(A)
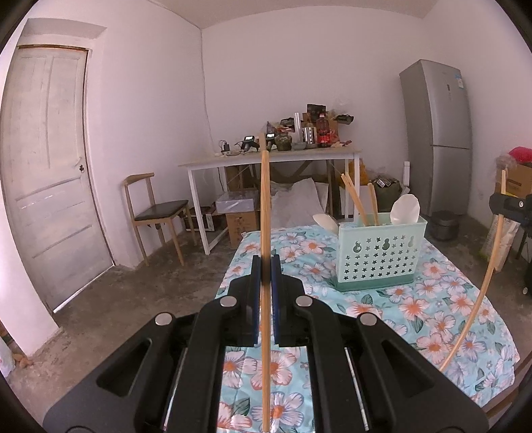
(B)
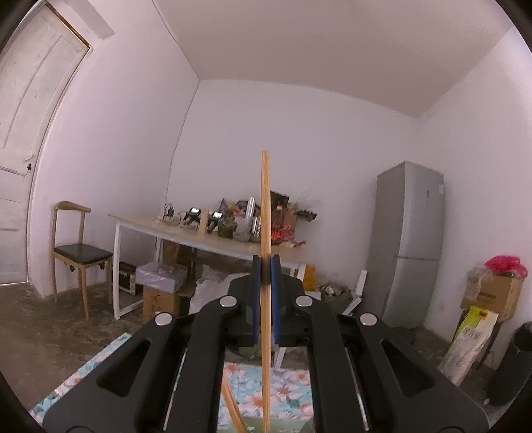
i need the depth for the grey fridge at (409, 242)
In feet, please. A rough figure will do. 5
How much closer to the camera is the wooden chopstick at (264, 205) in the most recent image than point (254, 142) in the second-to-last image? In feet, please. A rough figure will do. 5
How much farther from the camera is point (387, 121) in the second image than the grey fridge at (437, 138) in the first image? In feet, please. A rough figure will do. 3
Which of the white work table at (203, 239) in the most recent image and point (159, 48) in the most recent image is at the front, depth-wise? white work table at (203, 239) in the most recent image
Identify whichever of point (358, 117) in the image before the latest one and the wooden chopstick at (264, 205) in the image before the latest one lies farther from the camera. point (358, 117) in the image before the latest one
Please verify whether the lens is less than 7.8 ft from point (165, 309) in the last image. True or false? true
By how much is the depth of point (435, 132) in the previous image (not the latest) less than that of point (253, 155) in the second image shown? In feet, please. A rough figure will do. 3
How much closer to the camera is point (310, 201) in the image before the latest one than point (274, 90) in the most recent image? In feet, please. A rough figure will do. 2
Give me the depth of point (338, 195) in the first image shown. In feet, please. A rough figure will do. 6
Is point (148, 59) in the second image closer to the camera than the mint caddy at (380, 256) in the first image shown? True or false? false
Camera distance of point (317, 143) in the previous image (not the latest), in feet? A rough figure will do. 5
